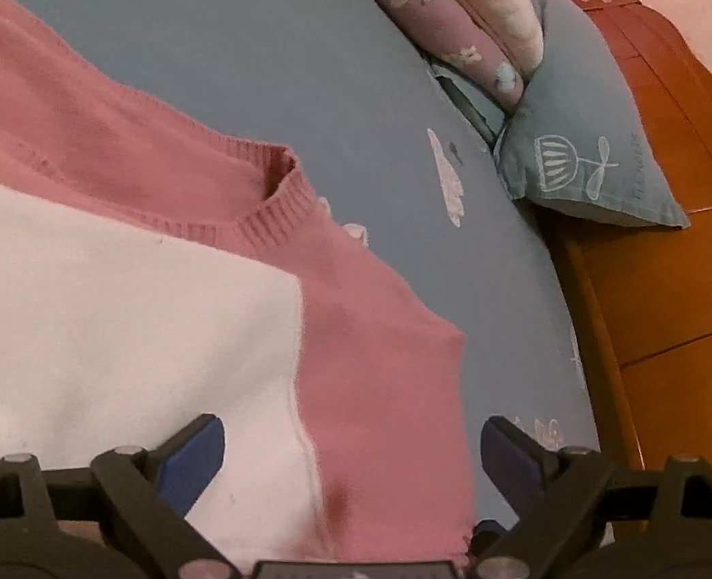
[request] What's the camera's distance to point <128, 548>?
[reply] Close to 71 millimetres.
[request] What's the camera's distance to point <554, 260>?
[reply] Close to 969 millimetres.
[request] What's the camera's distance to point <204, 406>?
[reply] Close to 154 millimetres.
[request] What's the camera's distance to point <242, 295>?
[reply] Close to 186 millimetres.
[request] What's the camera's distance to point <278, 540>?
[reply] Close to 158 millimetres.
